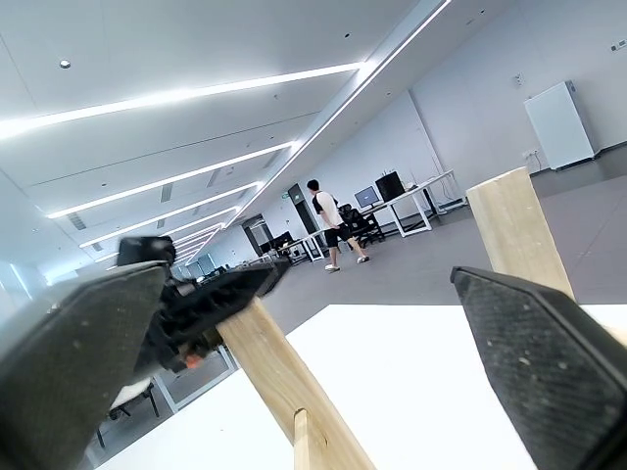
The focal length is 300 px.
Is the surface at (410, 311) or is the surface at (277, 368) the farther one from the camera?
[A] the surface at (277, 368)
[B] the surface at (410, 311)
[B]
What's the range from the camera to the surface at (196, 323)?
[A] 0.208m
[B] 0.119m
[A]
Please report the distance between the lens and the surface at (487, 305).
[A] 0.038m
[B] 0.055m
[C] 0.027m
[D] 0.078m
[D]
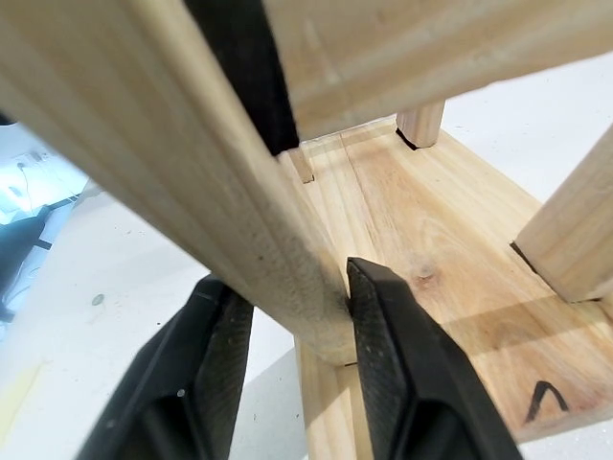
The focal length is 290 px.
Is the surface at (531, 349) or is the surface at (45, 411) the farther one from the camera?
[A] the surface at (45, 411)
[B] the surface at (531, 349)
[A]
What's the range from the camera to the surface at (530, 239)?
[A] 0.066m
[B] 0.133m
[B]
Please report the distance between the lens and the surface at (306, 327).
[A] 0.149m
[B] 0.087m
[B]
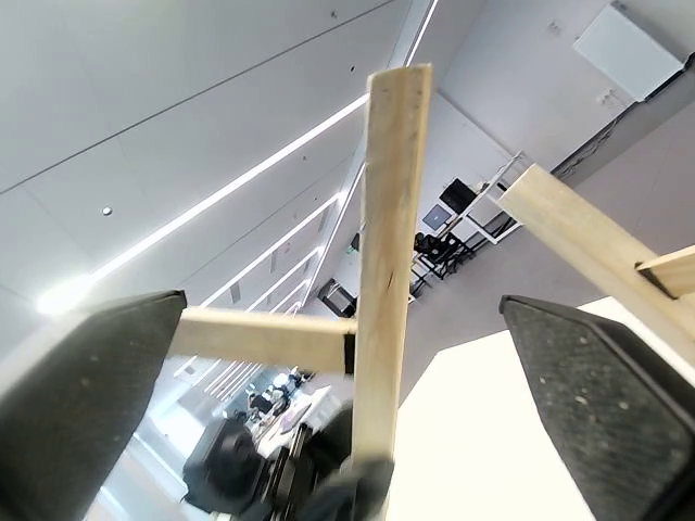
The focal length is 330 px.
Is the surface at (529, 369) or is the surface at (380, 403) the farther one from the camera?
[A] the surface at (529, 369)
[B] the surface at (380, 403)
[B]
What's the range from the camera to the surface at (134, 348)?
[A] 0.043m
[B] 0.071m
[B]
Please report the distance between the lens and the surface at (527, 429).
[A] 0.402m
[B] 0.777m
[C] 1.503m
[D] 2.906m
[A]
